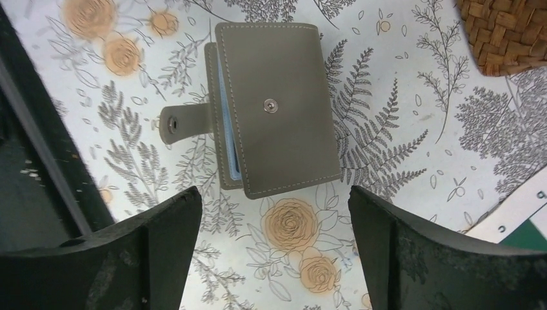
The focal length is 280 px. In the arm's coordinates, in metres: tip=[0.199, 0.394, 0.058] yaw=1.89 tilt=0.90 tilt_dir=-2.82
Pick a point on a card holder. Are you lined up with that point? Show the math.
Card holder: at (266, 115)
Spot straight below the gripper: (275, 189)
Offset right in the image ≈ -0.004 m
Offset up in the image ≈ 0.045 m
Image right, in the arm's axes = (cos(yaw), sin(yaw)) = (cos(1.89), sin(1.89)) = (-0.314, 0.949)
Image up, in the arm's axes = (-sin(yaw), cos(yaw)) = (-0.949, -0.314)
Move = offset right * image right + offset up * image up = -0.004 * (-0.314, 0.949) + 0.045 * (-0.949, -0.314) = (-0.041, -0.018) m
Target = tip + move = (0.199, 0.394) + (-0.041, -0.018) = (0.158, 0.376) m
Length of the move = sqrt((-0.041)^2 + (-0.018)^2) = 0.045 m
Lined up (within 0.02 m)? 0.045 >= 0.02, so no
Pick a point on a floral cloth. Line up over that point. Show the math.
Floral cloth: at (441, 128)
Spot straight below the gripper: (275, 189)
Offset right in the image ≈ 0.121 m
Offset up in the image ≈ 0.040 m
Image right, in the arm's axes = (cos(yaw), sin(yaw)) = (cos(1.89), sin(1.89)) = (-0.314, 0.949)
Image up, in the arm's axes = (-sin(yaw), cos(yaw)) = (-0.949, -0.314)
Move = offset right * image right + offset up * image up = 0.121 * (-0.314, 0.949) + 0.040 * (-0.949, -0.314) = (-0.076, 0.102) m
Target = tip + move = (0.199, 0.394) + (-0.076, 0.102) = (0.123, 0.496) m
Length of the move = sqrt((-0.076)^2 + 0.102^2) = 0.127 m
Already lined up (within 0.02 m)? 0.127 >= 0.02, so no
